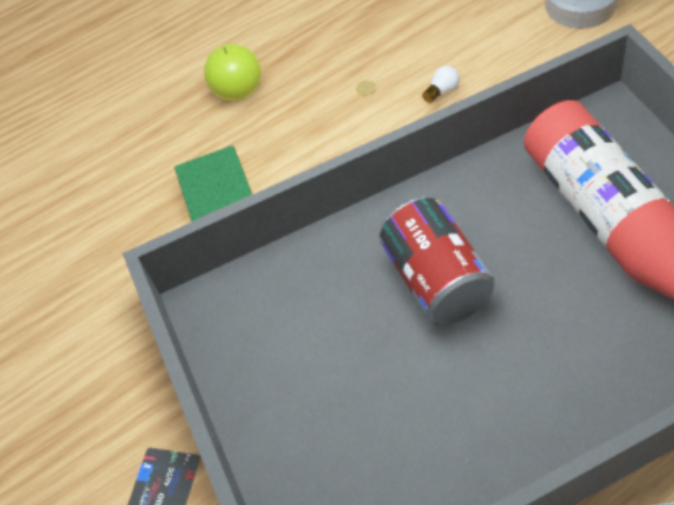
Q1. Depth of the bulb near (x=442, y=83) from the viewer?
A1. The range from the camera to the bulb near (x=442, y=83) is 40.6 inches.

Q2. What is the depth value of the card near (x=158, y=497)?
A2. The card near (x=158, y=497) sits 32.8 inches from the camera.

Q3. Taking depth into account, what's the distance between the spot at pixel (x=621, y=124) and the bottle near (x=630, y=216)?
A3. The 3D distance between the spot at pixel (x=621, y=124) and the bottle near (x=630, y=216) comes to 7.6 inches.

